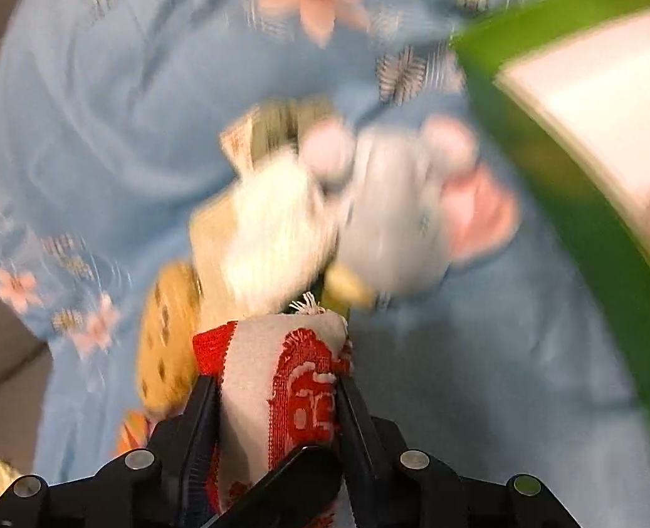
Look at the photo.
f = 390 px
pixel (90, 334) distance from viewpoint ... 0.482 m
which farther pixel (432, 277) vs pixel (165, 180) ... pixel (165, 180)
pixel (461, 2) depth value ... 0.242 m
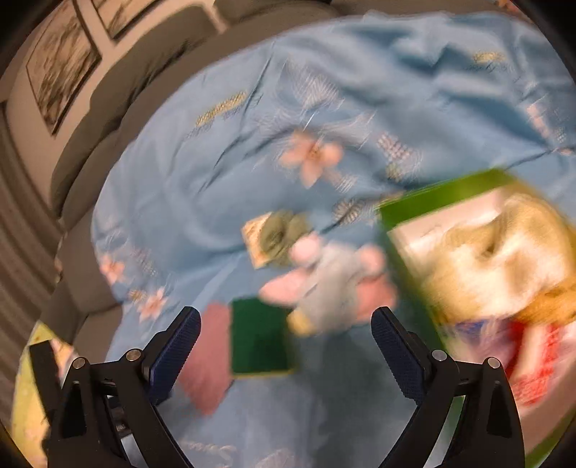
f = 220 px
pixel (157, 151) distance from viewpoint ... 0.351 m
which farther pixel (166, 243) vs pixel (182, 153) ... pixel (166, 243)
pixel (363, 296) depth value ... 0.209 m
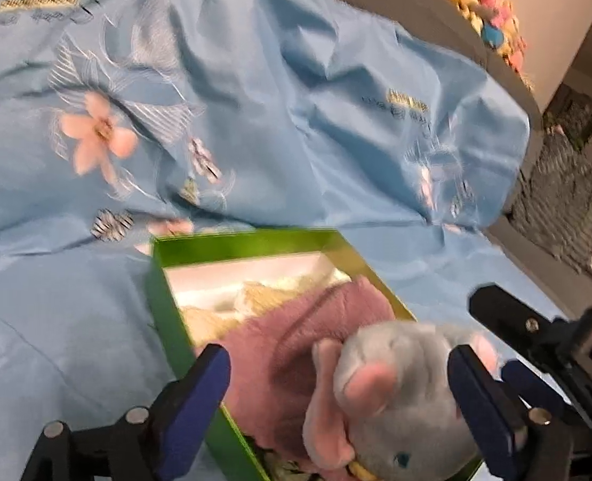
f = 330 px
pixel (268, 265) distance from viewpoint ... 0.322 m
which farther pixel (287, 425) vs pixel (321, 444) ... pixel (287, 425)
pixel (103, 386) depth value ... 0.196 m
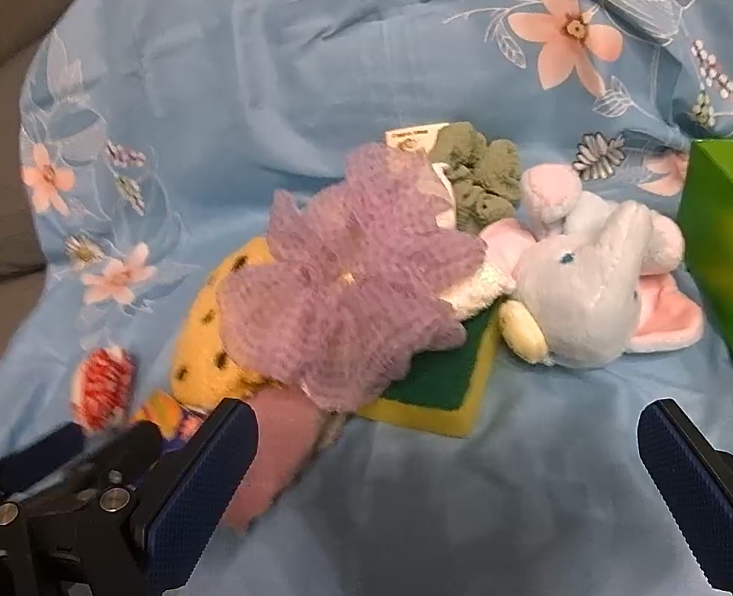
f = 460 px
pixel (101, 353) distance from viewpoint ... 0.304 m
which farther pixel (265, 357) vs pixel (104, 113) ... pixel (104, 113)
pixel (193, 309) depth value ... 0.308 m
